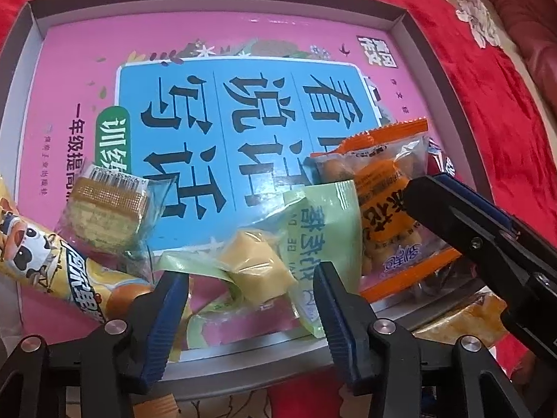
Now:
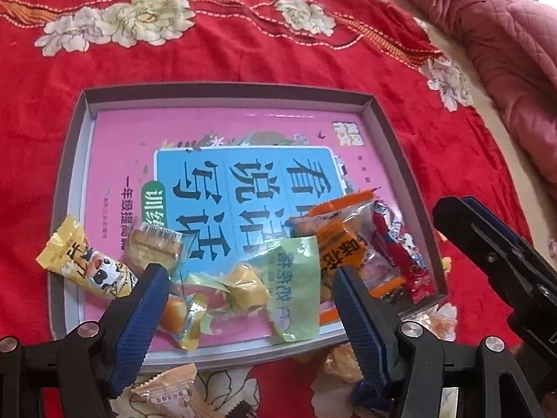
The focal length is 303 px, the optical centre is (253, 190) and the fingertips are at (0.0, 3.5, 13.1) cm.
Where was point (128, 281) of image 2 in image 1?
[64, 263]
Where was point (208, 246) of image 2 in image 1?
[191, 197]
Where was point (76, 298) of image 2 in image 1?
[14, 290]
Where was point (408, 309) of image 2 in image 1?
[461, 285]
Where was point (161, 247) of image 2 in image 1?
[115, 204]
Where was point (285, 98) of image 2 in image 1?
[297, 2]
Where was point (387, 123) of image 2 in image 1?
[425, 42]
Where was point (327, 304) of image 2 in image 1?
[366, 279]
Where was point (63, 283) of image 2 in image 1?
out of view
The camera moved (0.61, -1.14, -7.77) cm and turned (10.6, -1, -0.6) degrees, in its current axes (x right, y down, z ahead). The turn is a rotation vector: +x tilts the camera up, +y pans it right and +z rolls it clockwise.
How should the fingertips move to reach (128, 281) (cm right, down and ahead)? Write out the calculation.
In image 1: (64, 263)
Lens distortion: too large to triangulate
Estimated depth ≈ 16.8 cm
Right of the camera ≈ -7.6 cm
Down from the camera ≈ 5.5 cm
Offset = (right, down, depth) - fingertips = (-7.6, 5.5, 16.8) - (0.0, 3.5, 13.1) = (-7.6, 2.0, 3.7) cm
Would closing now pinch that exact spot? no
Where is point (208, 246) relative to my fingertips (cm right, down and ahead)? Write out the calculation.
In image 1: (191, 197)
Lens distortion: too large to triangulate
Estimated depth ≈ 22.3 cm
Right of the camera = (x - centre x) * depth / focal length = (208 - 253) * 22.3 / 303 = -3.3 cm
Down from the camera = (y - centre y) * depth / focal length = (246 - 190) * 22.3 / 303 = 4.1 cm
Offset = (right, down, depth) - fingertips = (-3.3, 4.1, 22.3) - (0.0, 3.5, 13.1) = (-3.3, 0.6, 9.2) cm
Would closing now pinch that exact spot? no
